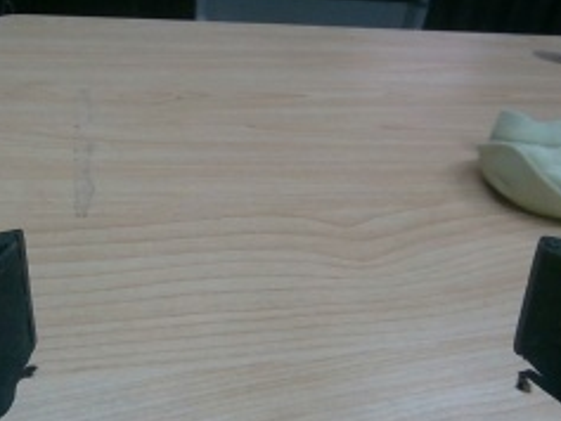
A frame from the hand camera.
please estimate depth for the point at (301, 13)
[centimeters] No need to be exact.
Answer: approximately 151 centimeters
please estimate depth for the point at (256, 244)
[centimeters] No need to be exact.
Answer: approximately 22 centimeters
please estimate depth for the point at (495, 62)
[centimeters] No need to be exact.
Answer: approximately 53 centimeters
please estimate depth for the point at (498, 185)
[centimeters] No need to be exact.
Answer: approximately 29 centimeters
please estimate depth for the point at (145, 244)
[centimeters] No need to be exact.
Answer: approximately 21 centimeters
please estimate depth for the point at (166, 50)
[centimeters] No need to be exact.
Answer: approximately 44 centimeters
